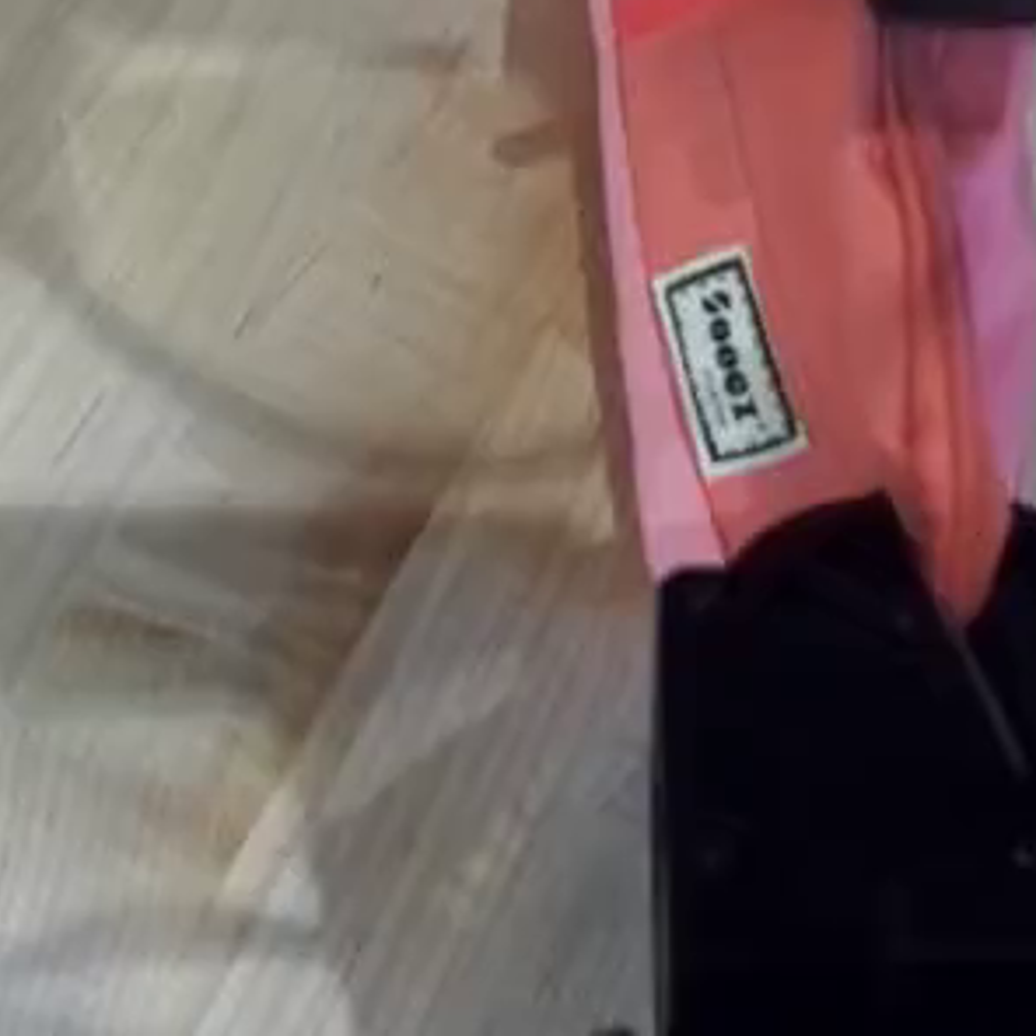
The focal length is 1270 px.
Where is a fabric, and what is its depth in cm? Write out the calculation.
Location: (799, 302)
Opposite edges: (605, 207), (1031, 186)
Apparent size = sqrt((1031 - 605)^2 + (207 - 186)^2) = 427 px
Physical size ≈ 6.7 cm
Distance = focal length * physical size / apparent size = 1270 * 6.7 / 427 = 19.9 cm
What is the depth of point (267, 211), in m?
0.24
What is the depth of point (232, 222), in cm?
23.8
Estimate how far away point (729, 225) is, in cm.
20.0
